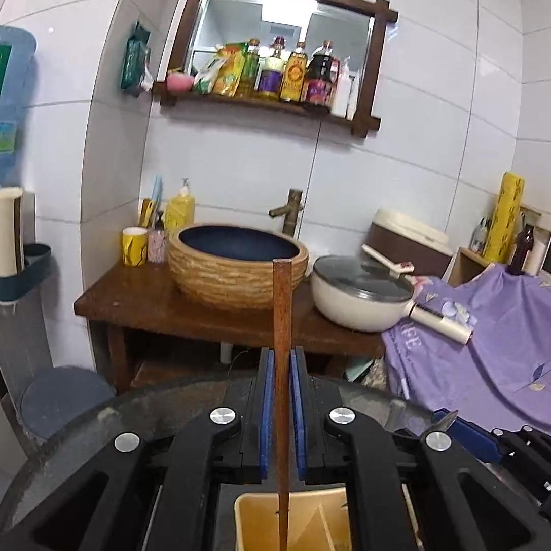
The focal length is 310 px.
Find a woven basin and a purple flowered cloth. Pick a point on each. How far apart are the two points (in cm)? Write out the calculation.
Woven basin: pixel (221, 265), depth ≈ 67.6 cm
Purple flowered cloth: pixel (539, 361), depth ≈ 63.3 cm
Offset across the image ≈ 89.9 cm
Depth offset = 67.6 - 63.3 = 4.3 cm
Total distance = √(offset across the image² + depth offset²) = √(89.9² + 4.3²) = 90.0 cm
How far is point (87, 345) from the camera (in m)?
0.762
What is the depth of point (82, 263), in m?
0.681
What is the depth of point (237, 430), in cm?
7.3
